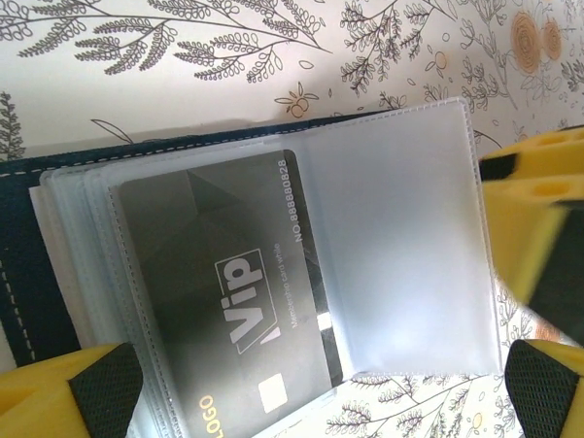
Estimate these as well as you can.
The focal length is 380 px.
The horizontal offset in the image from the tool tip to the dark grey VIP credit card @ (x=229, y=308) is 2.8 centimetres to the left.
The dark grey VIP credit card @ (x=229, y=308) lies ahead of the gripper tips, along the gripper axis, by 2.3 centimetres.
